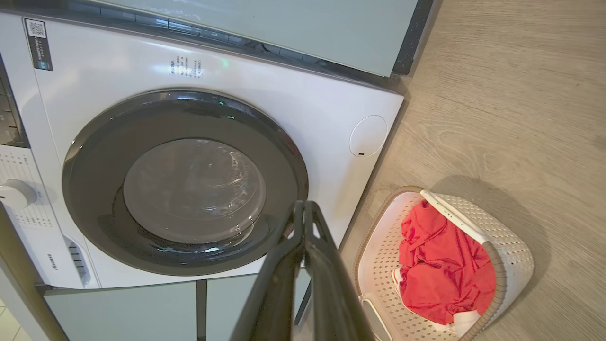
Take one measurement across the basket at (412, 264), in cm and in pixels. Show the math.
Physical span: about 24.9 cm
Opposite edges: (365, 238), (501, 313)
Span in pixels = sqrt((501 - 365)^2 + (313 - 238)^2) = 155 px
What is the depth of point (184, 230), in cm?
59.3
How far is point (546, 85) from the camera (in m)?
0.347
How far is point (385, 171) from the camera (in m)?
0.665
